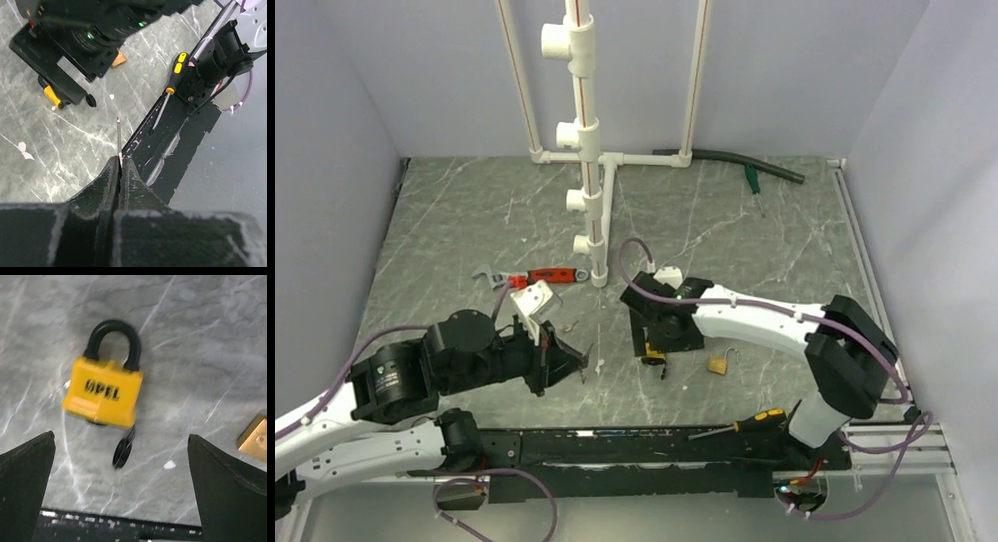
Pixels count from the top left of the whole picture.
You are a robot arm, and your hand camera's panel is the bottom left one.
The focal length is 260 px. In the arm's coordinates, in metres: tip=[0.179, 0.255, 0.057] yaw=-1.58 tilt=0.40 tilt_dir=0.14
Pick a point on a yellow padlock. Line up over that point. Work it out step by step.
Yellow padlock: at (104, 393)
Where the gripper would land: (122, 424)
Gap right in the picture: about -0.011 m
Gap up in the picture: about 0.021 m
Picture right, in the arm's axes = (cos(yaw), sin(yaw)) = (cos(-1.58), sin(-1.58)) = (-0.009, -1.000)
Picture up, in the arm's axes = (-sin(yaw), cos(yaw)) = (1.000, -0.009)
Move = gap right * picture right + gap up * picture up = -0.011 * (-0.009, -1.000) + 0.021 * (1.000, -0.009) = (0.021, 0.011) m
Target = tip + move = (0.179, 0.255) + (0.021, 0.011) = (0.200, 0.266) m
Length of the move = sqrt(0.021^2 + 0.011^2) = 0.024 m
Lined up before moving (within 0.02 m)? 0.024 >= 0.02, so no
